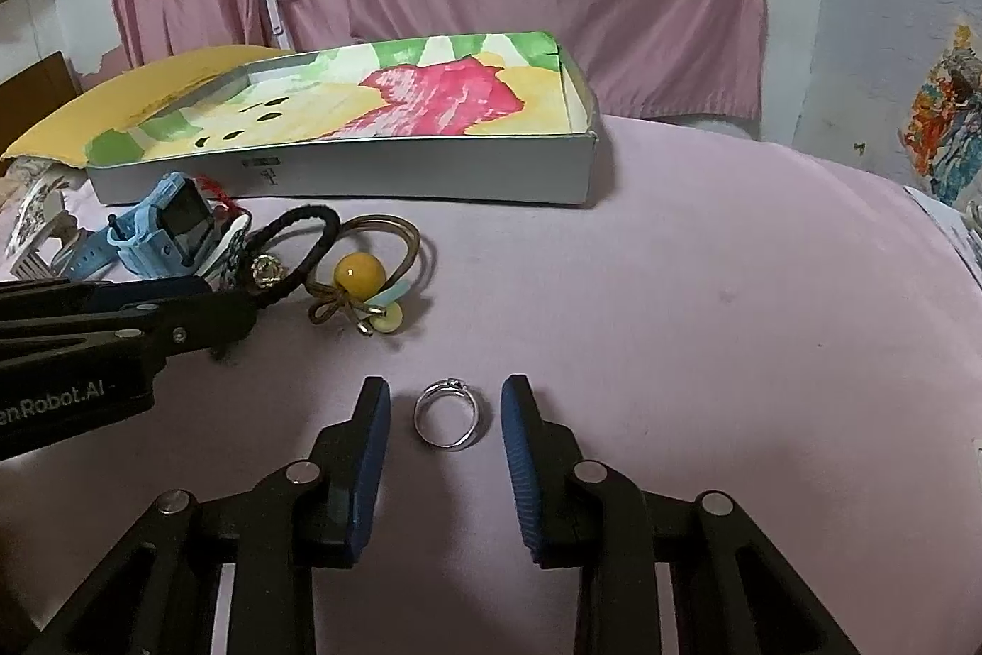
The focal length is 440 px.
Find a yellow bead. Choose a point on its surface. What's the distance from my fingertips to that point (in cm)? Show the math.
Where the fingertips would meet: at (443, 399), depth: about 12.9 cm
Yellow bead: at (359, 272), depth: about 14.5 cm
Forward = object depth - fingertip depth = 14.5 - 12.9 = 1.6 cm
Right of the fingertips: about -2.8 cm
Down from the fingertips: about -3.9 cm
Total distance = sqrt(forward^2 + right^2 + down^2) = sqrt(1.6^2 + (-2.8)^2 + (-3.9)^2) = 5.1 cm
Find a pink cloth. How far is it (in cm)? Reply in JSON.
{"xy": [754, 321], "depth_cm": 13.9}
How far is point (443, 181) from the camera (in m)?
0.199
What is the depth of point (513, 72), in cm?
34.4
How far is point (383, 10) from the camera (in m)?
1.189
